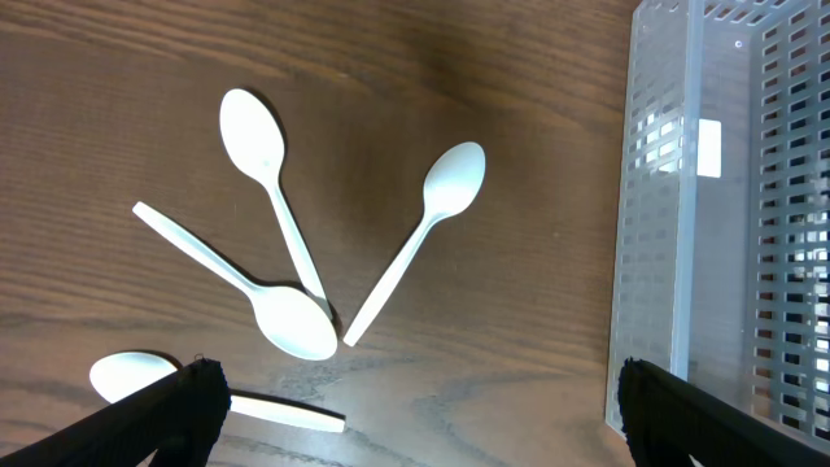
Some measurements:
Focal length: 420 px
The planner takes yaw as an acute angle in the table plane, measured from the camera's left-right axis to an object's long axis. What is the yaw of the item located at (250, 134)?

74 degrees

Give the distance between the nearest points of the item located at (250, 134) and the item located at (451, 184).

1.5 cm

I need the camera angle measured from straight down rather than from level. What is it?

7 degrees

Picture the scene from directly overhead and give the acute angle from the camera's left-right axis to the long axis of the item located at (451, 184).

63 degrees

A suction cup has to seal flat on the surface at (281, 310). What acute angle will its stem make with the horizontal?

84 degrees

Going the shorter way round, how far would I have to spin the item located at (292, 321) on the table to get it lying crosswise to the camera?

42 degrees

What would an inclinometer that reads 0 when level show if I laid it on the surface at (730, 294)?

1 degree

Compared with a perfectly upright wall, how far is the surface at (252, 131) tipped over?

83 degrees

